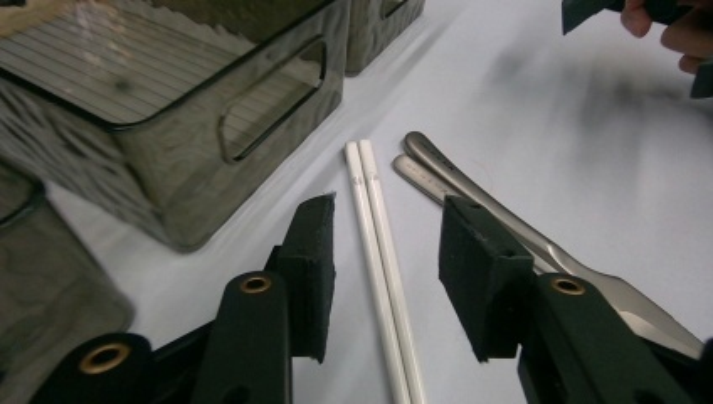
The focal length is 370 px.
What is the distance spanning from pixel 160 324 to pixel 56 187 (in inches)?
4.01

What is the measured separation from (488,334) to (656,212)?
209mm

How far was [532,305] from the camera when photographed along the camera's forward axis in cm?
7.1

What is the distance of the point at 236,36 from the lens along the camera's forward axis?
0.28 meters

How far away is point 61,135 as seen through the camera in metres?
0.14

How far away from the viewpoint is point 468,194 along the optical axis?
207 millimetres

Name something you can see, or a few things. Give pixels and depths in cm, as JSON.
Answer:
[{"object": "chopsticks", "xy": [379, 244], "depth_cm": 18.7}]

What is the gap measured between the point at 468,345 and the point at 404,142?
0.12 meters

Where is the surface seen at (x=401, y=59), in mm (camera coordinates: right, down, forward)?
(36, -117, 299)

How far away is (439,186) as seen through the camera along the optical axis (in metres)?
0.21

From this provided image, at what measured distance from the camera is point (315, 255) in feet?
0.24

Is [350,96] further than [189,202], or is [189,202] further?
[350,96]

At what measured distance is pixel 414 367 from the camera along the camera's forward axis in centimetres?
14.9

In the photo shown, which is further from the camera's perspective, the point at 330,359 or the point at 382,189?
the point at 382,189

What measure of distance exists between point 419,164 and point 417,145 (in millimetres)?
14

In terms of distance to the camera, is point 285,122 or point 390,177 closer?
point 285,122

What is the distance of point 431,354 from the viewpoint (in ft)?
0.51

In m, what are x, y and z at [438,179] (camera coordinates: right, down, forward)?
(0.047, -0.014, 0.213)
